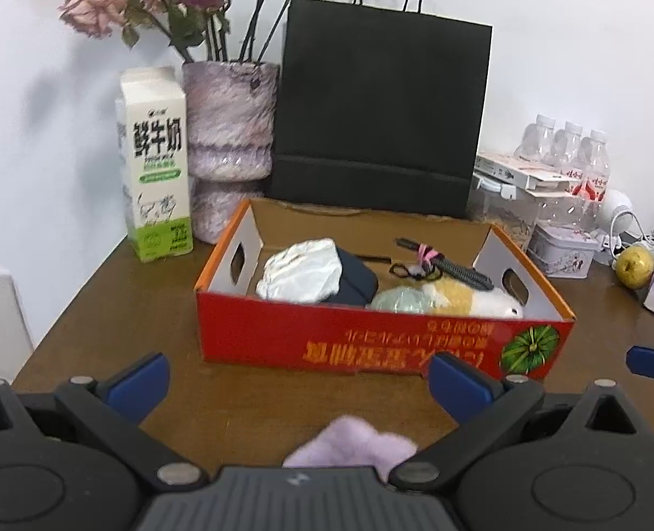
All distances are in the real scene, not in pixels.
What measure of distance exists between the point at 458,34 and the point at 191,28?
1.032 ft

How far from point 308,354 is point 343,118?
0.29 meters

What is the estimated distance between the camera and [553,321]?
30.7 cm

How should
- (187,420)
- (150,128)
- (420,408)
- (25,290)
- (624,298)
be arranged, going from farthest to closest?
(25,290) > (624,298) > (150,128) > (420,408) > (187,420)

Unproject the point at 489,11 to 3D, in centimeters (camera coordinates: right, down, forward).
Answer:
(25.3, -38.0, 49.2)

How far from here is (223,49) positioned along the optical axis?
0.40 meters

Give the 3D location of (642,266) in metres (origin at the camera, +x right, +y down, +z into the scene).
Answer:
(0.500, 0.005, 0.501)

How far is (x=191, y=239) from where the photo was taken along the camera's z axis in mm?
496

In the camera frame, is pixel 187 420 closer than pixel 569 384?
Yes

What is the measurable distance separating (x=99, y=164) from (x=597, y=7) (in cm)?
88.3

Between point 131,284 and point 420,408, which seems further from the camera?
point 131,284

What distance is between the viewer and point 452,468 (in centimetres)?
6.3

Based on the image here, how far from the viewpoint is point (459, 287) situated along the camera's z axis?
0.37 m

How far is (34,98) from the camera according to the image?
0.51 meters

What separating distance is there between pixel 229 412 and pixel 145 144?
0.993 ft

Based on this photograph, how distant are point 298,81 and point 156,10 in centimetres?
20.5

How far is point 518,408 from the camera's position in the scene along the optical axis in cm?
8.1

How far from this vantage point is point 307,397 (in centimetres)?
30.7

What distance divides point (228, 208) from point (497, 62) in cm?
45.9

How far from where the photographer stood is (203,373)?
1.036 ft

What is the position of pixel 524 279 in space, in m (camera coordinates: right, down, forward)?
(0.216, 0.016, 0.409)

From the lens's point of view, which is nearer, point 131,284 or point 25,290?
point 131,284

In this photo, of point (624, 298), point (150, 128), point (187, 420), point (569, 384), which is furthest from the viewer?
point (624, 298)
